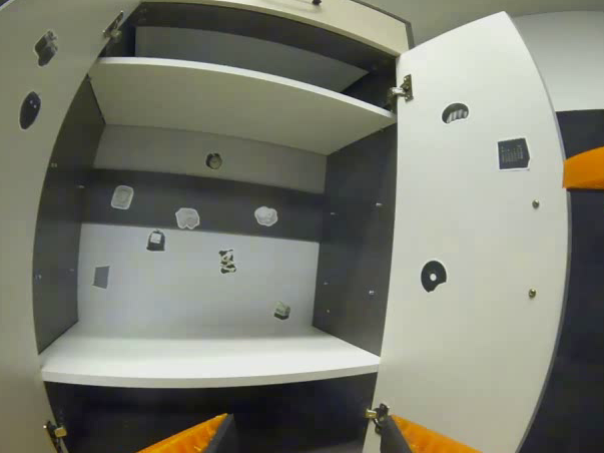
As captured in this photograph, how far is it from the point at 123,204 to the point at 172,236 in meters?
0.119

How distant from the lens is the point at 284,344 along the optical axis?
0.460 meters

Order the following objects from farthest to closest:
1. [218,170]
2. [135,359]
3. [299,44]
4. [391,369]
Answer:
[218,170] → [299,44] → [391,369] → [135,359]

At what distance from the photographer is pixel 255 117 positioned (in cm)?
53.8

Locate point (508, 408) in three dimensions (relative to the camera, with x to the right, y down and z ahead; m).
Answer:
(0.199, 0.185, 0.208)

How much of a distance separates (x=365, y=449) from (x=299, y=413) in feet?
0.563

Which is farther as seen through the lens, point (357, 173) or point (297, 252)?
point (297, 252)

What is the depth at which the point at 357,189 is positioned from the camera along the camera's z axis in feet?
1.880

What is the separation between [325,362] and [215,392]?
0.919 feet

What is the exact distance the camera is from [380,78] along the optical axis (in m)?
0.552

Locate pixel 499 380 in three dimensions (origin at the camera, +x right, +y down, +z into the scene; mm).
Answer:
(193, 159, 231)

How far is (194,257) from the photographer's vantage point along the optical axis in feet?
1.883

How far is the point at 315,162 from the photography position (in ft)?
2.287

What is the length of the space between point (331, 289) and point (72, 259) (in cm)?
47.7

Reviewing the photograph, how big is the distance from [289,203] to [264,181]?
74 mm

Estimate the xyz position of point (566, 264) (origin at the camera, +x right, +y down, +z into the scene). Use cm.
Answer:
(23.1, 2.4, 20.8)

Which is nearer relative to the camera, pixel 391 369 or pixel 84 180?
pixel 391 369

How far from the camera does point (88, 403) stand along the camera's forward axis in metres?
0.403

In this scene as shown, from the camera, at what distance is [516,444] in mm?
180

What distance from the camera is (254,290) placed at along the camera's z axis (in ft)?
2.009

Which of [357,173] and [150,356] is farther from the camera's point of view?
[357,173]

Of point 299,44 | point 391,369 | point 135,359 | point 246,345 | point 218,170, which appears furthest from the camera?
point 218,170

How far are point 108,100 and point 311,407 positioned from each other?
0.731 meters
